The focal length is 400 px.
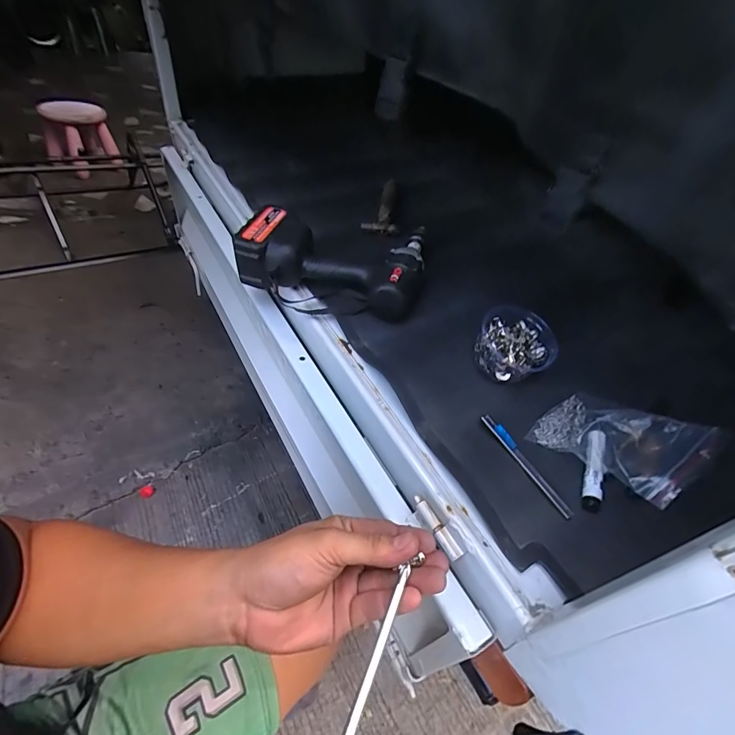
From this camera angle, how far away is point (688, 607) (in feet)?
0.66

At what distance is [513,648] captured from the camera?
14.01 inches

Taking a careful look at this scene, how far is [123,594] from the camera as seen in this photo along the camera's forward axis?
28.7 cm

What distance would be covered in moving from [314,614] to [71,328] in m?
1.50

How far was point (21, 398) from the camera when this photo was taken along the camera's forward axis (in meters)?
1.17

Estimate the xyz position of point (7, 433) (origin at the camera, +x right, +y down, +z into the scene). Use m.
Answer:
(-0.980, 0.180, 1.097)

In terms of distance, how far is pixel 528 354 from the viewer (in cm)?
47.6

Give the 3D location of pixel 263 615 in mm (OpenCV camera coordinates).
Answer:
(-68, 162, 263)

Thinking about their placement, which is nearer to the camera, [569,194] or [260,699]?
[569,194]

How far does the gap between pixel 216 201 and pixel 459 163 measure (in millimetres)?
571

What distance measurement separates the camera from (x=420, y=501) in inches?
16.32

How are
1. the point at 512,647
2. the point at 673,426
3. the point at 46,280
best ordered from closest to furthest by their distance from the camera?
1. the point at 512,647
2. the point at 673,426
3. the point at 46,280

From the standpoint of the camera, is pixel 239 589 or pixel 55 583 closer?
pixel 239 589

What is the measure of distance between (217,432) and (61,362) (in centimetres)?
55.4

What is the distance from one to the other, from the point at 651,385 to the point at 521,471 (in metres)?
0.26

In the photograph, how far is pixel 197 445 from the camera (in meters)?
1.22

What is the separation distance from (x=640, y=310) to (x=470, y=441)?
39.2 cm

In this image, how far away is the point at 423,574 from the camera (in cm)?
26.5

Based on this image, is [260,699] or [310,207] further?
[310,207]

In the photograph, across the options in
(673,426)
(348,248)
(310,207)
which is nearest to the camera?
(673,426)

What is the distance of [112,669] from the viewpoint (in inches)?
17.98

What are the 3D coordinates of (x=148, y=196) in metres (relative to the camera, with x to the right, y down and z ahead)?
(-1.142, -0.893, 2.100)

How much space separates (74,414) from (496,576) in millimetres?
1266
